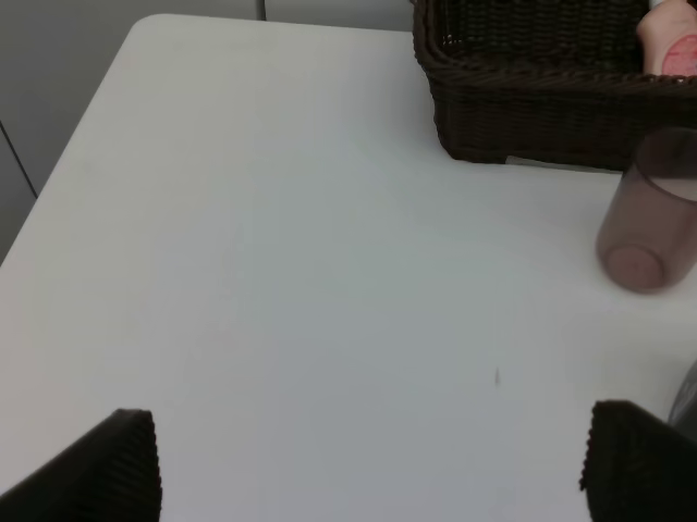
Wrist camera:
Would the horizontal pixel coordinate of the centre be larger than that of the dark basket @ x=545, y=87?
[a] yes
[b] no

b

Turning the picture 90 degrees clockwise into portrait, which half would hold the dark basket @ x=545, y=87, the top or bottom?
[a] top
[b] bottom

b

